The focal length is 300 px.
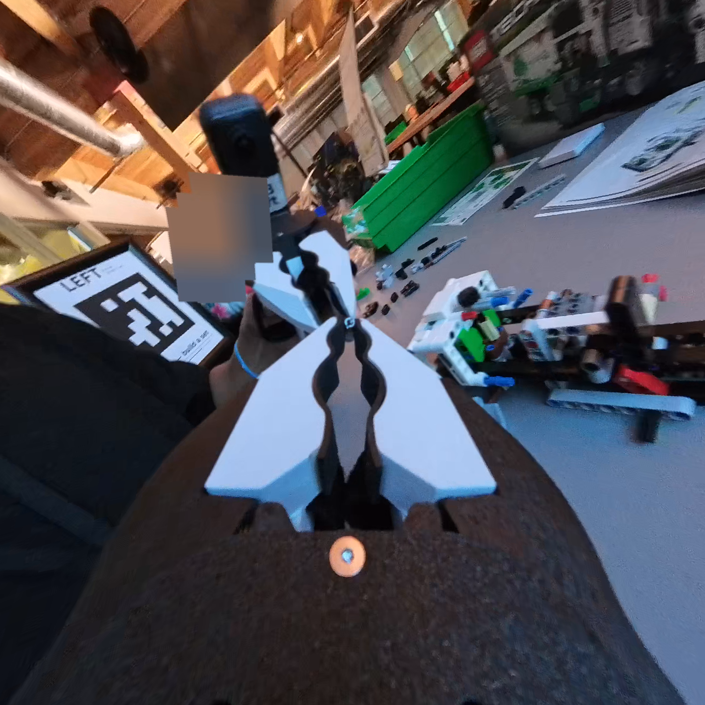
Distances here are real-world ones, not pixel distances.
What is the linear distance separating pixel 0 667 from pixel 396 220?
0.635 m

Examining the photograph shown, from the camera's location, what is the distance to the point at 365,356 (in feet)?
0.346

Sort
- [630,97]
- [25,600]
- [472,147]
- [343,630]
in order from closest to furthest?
1. [343,630]
2. [25,600]
3. [630,97]
4. [472,147]

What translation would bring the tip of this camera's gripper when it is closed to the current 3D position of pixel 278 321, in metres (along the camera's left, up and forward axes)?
(0.059, 0.010, 0.085)

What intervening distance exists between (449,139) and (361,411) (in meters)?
0.525

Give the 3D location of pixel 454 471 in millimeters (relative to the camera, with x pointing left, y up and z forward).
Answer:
(-23, -27, 67)

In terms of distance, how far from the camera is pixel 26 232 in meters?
2.430

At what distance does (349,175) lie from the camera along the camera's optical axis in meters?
1.429

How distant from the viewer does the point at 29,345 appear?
0.253 meters

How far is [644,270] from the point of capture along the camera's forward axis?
0.193 m

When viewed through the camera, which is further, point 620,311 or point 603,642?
point 620,311

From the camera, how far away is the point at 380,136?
1.038 metres

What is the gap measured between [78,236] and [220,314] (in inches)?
150.50

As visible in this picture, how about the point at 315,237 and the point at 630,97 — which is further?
the point at 630,97

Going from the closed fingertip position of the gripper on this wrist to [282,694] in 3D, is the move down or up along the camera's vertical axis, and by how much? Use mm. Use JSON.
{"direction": "down", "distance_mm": 58}

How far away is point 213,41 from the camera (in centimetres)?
307.3

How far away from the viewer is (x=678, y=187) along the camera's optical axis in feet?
0.705

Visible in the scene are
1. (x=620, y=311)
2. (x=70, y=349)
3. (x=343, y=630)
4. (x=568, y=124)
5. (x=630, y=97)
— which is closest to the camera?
(x=343, y=630)

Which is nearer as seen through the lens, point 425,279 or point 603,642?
point 603,642

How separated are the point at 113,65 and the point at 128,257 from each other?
387.1 cm

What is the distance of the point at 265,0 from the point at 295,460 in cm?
482.8

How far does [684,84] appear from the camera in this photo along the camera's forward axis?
304 mm

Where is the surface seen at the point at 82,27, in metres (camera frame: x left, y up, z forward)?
(2.485, 2.993, 2.726)

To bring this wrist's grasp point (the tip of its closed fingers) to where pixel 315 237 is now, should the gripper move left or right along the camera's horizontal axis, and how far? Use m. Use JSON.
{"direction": "left", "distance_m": 0.027}

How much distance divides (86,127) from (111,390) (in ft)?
12.431

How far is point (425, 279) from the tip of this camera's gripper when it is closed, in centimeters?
28.7

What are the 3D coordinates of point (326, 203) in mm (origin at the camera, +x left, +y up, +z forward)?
(237, 1346, 2675)
